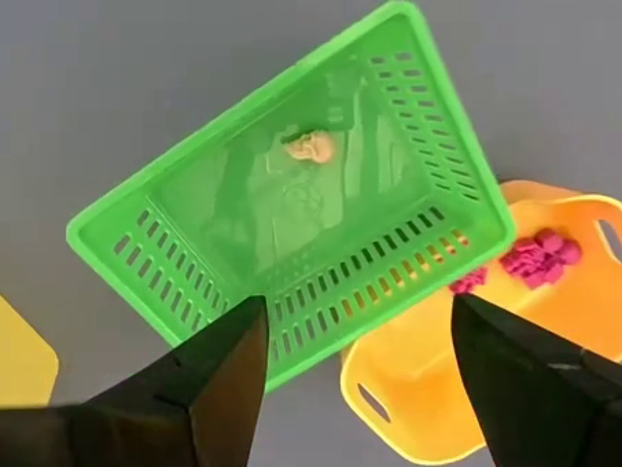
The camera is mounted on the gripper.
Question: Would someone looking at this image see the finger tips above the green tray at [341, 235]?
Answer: no

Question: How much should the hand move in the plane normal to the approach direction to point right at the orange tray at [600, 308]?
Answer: 0.148 m to the right; 0.064 m down

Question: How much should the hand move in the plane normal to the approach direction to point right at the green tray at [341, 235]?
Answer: 0.003 m to the right; 0.024 m down

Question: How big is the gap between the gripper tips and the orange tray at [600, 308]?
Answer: about 0.203 m

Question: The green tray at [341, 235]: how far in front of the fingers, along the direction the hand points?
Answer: about 0.133 m

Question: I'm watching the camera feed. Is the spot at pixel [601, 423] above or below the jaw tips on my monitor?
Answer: below

